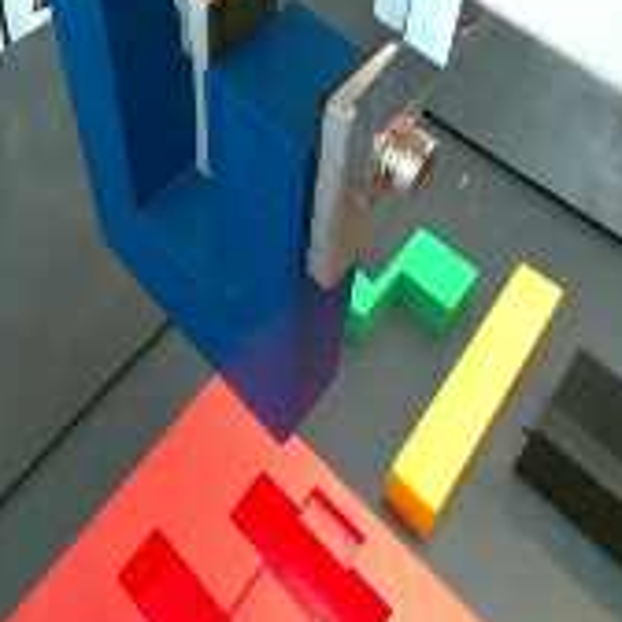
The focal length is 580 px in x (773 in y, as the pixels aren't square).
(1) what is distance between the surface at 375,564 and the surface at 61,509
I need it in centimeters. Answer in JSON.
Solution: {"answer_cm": 23.1}
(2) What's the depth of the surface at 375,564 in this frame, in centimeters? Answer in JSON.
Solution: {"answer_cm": 36.1}
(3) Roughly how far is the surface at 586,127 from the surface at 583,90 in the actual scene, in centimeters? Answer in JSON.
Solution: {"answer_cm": 2.8}
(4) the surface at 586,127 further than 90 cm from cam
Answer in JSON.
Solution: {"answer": false}
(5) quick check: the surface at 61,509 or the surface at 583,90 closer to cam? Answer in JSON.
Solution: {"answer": "surface at 61,509"}
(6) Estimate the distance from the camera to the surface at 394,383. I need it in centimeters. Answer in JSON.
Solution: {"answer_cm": 49.1}
